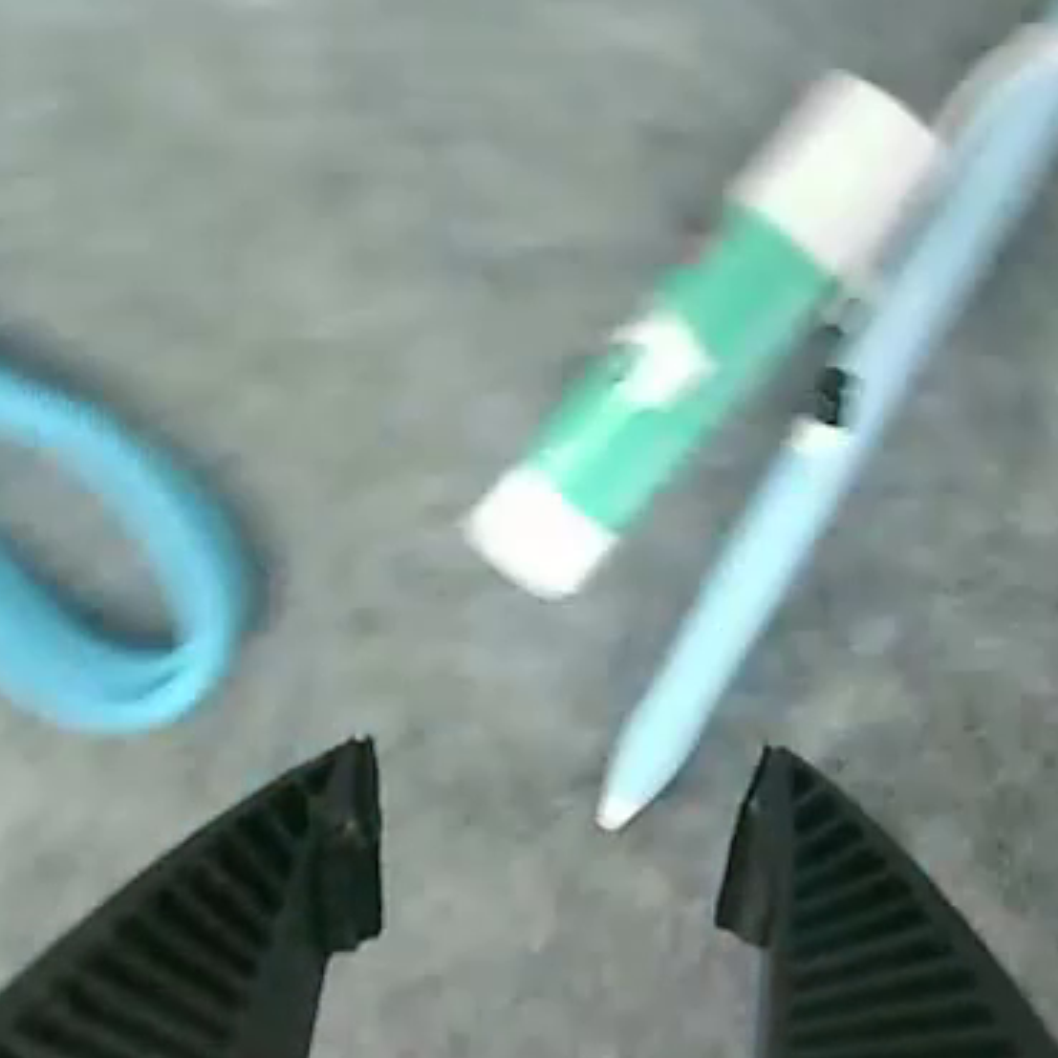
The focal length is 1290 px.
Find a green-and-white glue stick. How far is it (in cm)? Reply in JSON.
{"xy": [818, 205], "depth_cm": 19.5}
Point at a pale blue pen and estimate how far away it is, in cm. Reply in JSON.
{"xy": [1027, 113], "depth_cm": 20.1}
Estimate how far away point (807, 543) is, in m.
0.216
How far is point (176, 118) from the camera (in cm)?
20.2
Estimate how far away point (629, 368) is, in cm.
20.2
